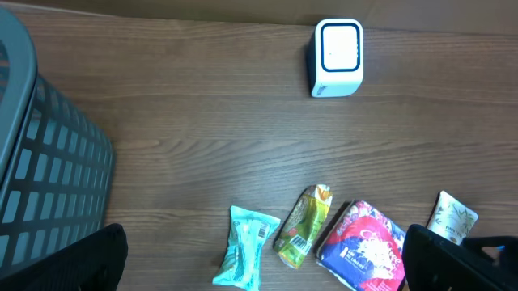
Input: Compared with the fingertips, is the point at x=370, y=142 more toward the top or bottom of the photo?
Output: top
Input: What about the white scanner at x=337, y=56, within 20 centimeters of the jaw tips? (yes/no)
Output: no
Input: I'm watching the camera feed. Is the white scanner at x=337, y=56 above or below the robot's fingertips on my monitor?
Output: above
